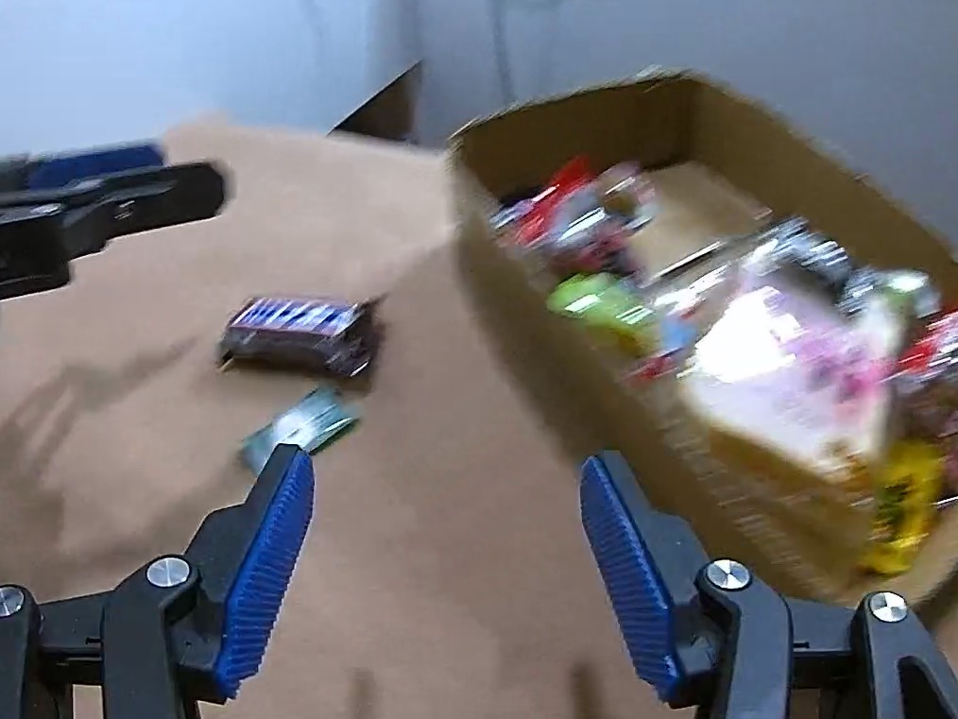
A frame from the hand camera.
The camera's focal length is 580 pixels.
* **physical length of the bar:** 2.7 inches
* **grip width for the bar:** 1.3 inches
